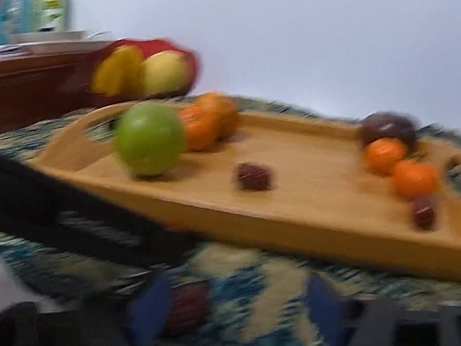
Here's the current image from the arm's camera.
### Is the apple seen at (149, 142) too wide to fit in a gripper that opens to 10 cm? Write 1 for yes and 0 for no.
0

### Find the dark purple fruit seen at (379, 125) in the image. Is the apple to the right or left of it?
left

### Imagine someone sliding the wooden tray seen at (313, 179) over to the apple. Right or left, in the image?
left

### In the image, going from the dark purple fruit seen at (379, 125) to the wooden tray seen at (313, 179), is the direction up or down?
down

